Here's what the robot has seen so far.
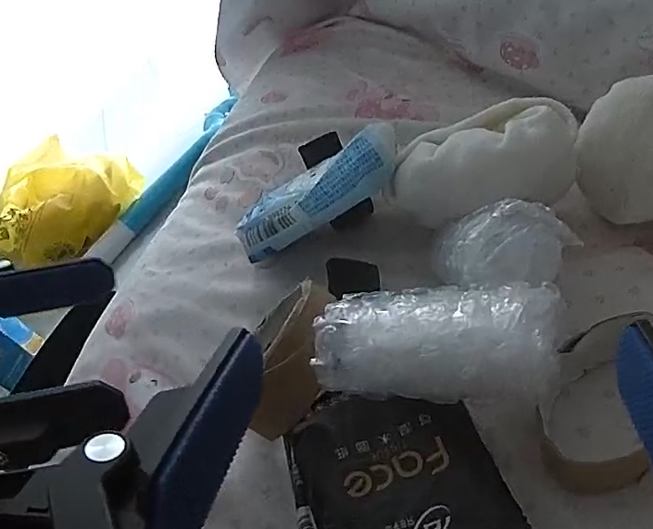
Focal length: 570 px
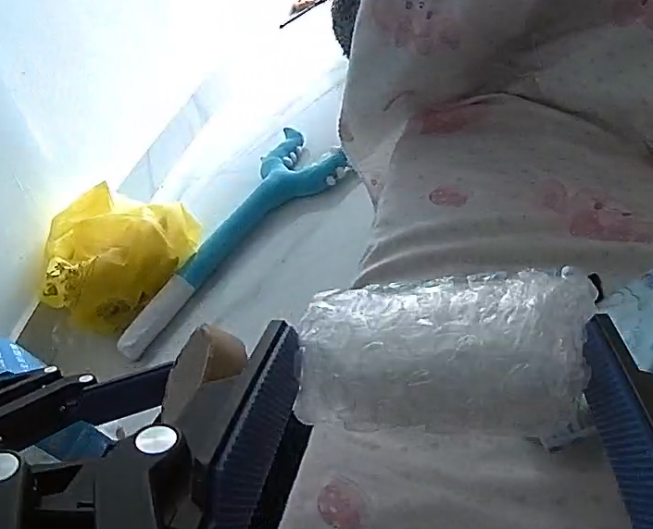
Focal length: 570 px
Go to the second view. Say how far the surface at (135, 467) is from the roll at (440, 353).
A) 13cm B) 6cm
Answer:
B
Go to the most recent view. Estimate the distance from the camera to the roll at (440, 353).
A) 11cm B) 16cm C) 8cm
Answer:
A
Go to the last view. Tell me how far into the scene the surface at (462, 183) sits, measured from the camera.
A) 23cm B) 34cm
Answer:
B
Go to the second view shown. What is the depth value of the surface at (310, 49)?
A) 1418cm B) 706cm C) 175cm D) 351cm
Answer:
C
